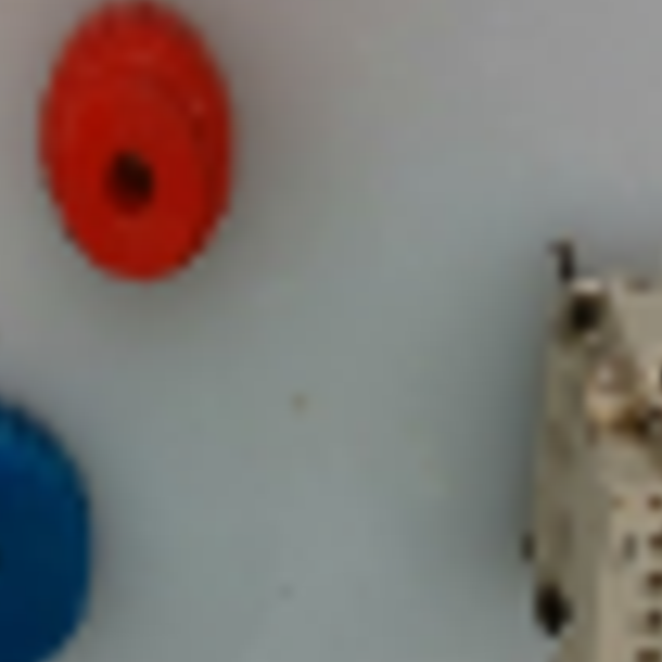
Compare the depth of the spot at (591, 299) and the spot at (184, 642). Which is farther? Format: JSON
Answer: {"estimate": "spot at (184, 642)"}
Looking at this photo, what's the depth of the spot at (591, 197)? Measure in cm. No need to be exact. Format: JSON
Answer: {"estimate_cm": 29}
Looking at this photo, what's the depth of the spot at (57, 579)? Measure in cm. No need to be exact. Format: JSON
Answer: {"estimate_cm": 31}
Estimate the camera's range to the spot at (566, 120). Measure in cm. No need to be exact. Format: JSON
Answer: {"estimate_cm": 28}
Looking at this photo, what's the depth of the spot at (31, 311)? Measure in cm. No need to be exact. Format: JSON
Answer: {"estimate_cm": 30}
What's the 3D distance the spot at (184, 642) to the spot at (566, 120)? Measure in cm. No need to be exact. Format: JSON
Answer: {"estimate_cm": 21}
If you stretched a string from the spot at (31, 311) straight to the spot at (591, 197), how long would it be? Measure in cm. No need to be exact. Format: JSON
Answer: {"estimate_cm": 18}
